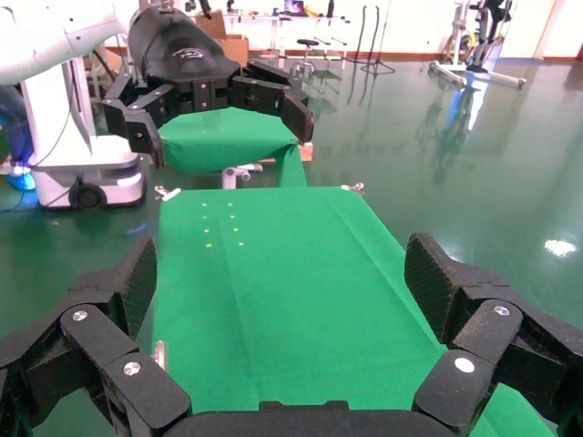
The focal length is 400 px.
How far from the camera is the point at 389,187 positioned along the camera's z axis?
2452 millimetres

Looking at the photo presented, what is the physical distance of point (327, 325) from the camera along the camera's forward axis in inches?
28.90

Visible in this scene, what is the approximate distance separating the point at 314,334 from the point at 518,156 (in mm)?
2771

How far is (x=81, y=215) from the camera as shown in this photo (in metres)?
1.892

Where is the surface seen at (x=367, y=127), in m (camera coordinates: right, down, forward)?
(0.599, -0.731, 3.246)

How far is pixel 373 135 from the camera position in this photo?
3.107m

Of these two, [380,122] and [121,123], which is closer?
[121,123]

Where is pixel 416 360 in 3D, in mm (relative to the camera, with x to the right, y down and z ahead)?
(209, 239, 684)

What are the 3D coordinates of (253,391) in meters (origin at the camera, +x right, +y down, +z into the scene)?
(-0.059, 0.267, 0.604)

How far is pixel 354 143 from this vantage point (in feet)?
9.721

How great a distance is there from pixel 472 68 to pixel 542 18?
1.367 metres

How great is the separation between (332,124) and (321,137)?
1.012 ft

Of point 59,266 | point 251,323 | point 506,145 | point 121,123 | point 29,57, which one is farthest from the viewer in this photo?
point 506,145

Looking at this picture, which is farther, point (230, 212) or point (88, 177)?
point (88, 177)

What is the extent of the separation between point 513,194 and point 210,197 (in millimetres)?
2044

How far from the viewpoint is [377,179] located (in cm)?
251.9

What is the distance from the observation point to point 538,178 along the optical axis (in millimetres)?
2637

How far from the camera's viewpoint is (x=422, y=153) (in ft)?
9.418

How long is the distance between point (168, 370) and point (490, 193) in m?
2.323

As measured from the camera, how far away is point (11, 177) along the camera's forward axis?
2088 millimetres

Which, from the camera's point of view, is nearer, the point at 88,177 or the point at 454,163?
the point at 88,177

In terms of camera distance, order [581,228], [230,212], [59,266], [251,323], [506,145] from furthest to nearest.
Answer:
[506,145], [581,228], [59,266], [230,212], [251,323]

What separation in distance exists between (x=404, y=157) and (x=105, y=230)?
2001mm
